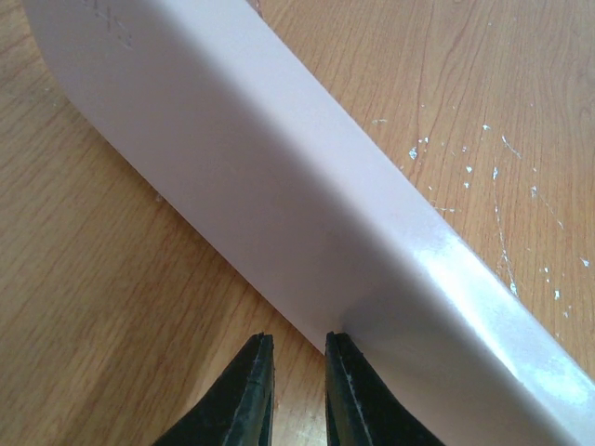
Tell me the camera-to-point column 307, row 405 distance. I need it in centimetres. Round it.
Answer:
Maybe 13 centimetres.
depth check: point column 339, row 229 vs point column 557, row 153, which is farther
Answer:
Point column 557, row 153, by depth.
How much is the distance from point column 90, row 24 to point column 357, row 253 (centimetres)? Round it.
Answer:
My estimate is 7 centimetres.
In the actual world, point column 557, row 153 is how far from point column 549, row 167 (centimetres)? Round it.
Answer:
I'd say 2 centimetres.
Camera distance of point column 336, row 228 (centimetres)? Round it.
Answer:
I'd say 6 centimetres.
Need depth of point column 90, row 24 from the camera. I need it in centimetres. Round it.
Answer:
That's 7 centimetres.
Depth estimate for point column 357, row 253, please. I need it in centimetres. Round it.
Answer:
Around 6 centimetres.
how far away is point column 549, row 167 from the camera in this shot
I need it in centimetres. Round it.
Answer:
Around 26 centimetres.
